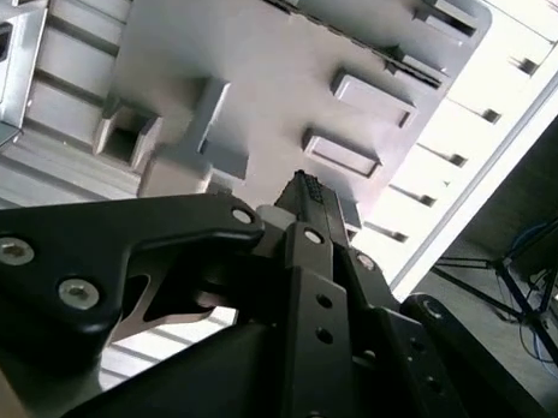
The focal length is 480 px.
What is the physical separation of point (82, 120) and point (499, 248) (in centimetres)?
128.5

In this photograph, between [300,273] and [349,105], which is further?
[349,105]

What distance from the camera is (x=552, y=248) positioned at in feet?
4.164

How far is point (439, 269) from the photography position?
123.7 cm

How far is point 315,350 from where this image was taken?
80 millimetres

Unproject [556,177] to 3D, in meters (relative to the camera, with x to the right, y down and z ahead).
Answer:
(0.730, -0.083, 1.258)

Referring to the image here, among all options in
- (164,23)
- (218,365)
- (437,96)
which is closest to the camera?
(218,365)

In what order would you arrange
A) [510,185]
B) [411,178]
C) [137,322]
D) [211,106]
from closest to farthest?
[137,322] → [211,106] → [411,178] → [510,185]

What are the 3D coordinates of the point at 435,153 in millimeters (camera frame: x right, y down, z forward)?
(120, -43, 369)

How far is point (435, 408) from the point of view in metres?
0.078

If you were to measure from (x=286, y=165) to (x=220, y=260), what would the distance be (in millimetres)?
259

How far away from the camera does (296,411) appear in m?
0.066

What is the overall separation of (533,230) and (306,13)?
1.236 m

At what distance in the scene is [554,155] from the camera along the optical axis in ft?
4.040

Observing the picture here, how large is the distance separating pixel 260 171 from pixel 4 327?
301mm

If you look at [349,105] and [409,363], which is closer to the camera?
[409,363]

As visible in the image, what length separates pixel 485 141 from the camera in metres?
0.362

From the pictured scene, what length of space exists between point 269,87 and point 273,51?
0.95 inches

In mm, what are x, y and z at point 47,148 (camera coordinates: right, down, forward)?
(-179, -47, 367)

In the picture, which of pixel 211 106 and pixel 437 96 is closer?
pixel 211 106

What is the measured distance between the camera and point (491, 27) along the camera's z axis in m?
0.322

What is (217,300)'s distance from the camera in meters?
0.113
